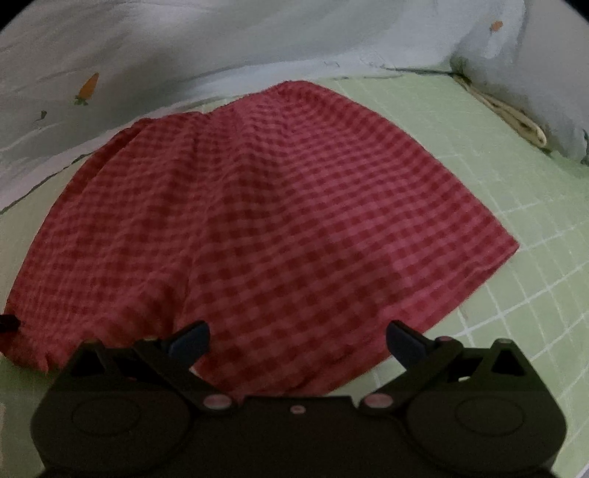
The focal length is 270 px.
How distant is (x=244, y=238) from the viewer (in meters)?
0.209

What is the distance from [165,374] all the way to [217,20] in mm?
464

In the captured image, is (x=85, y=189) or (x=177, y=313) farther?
(x=85, y=189)

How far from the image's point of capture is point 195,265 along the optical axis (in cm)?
19.0

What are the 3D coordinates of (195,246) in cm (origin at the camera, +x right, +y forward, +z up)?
(-7.3, 20.3, -0.2)

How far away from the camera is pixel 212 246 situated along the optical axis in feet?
0.649

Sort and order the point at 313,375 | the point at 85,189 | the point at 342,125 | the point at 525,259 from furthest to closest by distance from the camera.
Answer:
the point at 342,125 → the point at 85,189 → the point at 525,259 → the point at 313,375

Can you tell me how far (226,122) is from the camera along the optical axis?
31.3cm

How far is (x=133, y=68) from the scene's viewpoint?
325mm

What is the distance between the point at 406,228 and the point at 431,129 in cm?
20.7

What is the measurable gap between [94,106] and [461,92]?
2.301 ft

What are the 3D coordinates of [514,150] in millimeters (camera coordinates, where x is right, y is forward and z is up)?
(350, 303, 146)

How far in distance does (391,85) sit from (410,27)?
0.159 metres

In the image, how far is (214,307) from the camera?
0.174m

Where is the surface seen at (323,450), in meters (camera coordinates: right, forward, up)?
(0.006, 0.039, -0.038)

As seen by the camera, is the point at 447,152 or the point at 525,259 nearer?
the point at 525,259

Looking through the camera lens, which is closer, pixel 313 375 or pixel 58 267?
pixel 313 375

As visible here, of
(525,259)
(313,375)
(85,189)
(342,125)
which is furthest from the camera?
(342,125)

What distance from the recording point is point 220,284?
0.184 meters

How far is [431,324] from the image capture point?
170 millimetres

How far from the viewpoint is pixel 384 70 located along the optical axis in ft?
1.435

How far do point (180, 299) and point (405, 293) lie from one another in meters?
0.160

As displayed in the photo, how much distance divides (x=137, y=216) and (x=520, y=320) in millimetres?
352
